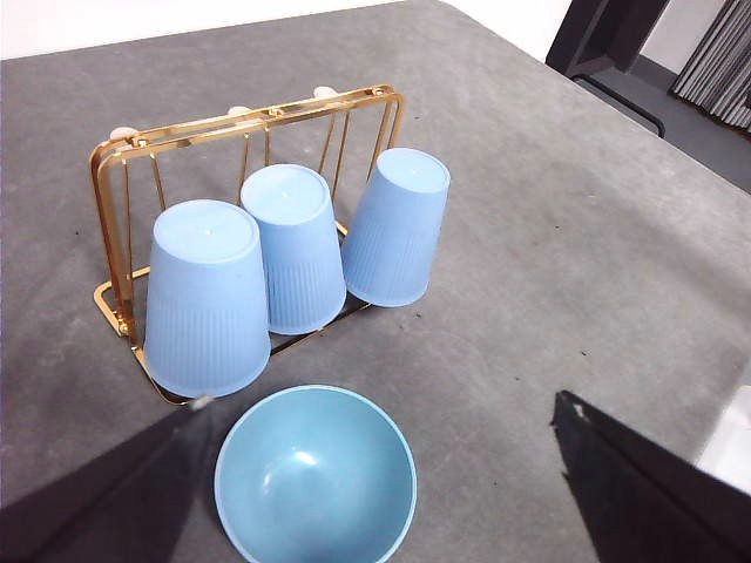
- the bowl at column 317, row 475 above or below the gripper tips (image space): below
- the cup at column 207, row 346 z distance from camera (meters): 0.321
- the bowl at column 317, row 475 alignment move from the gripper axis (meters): left 0.047 / down 0.181
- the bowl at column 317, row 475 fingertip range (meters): 0.268
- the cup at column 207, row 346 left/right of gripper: left
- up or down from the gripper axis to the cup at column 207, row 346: down
